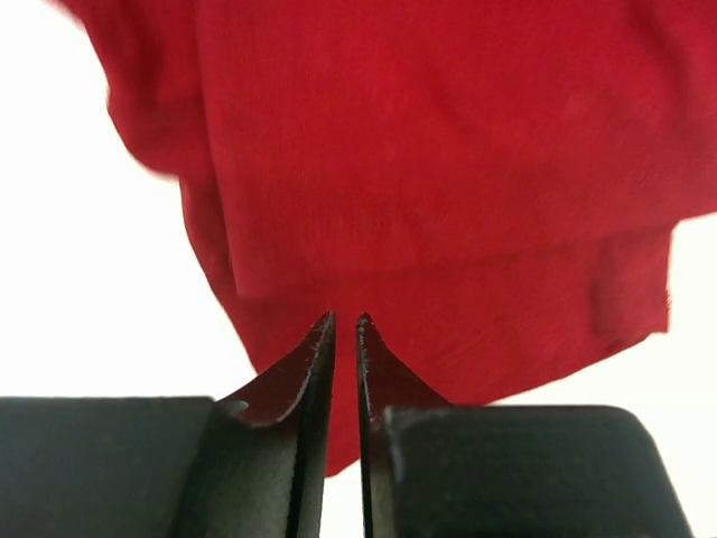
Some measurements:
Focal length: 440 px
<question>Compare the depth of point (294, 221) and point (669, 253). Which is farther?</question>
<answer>It's point (669, 253).</answer>
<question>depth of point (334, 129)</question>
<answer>Roughly 159 millimeters.</answer>
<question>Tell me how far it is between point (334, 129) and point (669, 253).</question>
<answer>Around 155 millimeters.</answer>
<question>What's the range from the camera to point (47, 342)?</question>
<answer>Somewhere near 173 millimeters.</answer>
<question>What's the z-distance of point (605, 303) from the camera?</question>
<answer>I'd estimate 192 millimeters.</answer>
